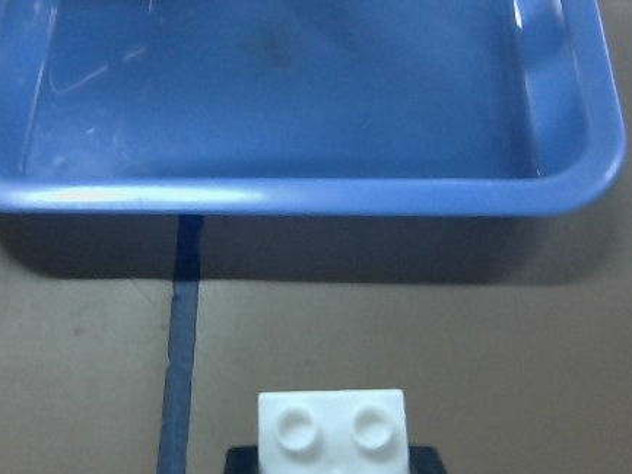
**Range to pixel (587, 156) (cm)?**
Pixel (587, 156) sits about 26.0 centimeters away.

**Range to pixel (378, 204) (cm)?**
Pixel (378, 204) sits about 24.3 centimeters away.

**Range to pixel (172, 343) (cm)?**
Pixel (172, 343) sits about 25.3 centimeters away.

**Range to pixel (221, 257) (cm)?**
Pixel (221, 257) sits about 26.8 centimeters away.

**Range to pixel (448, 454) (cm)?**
Pixel (448, 454) sits about 23.7 centimeters away.

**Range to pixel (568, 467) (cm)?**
Pixel (568, 467) sits about 23.6 centimeters away.

